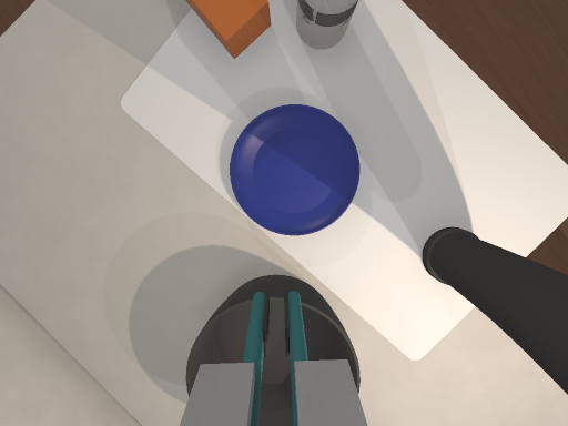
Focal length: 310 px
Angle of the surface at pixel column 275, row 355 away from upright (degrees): 90
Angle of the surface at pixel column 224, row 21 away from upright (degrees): 90
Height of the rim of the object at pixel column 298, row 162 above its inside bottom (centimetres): 2.3
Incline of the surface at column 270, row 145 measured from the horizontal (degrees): 1
